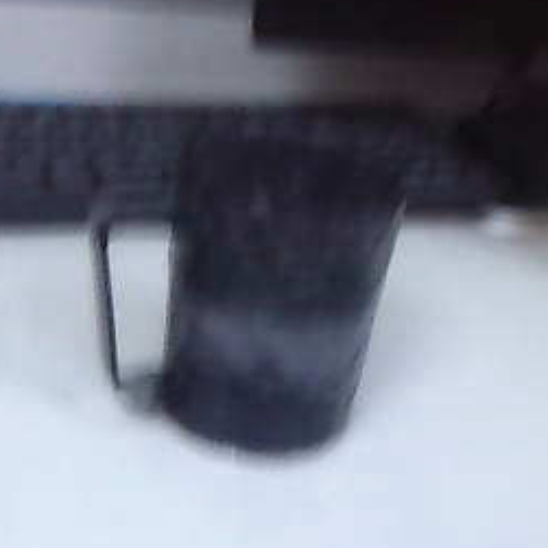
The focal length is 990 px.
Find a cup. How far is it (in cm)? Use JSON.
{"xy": [284, 228], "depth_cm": 29.6}
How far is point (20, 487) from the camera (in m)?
0.323
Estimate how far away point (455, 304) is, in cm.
46.5
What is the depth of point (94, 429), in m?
0.355
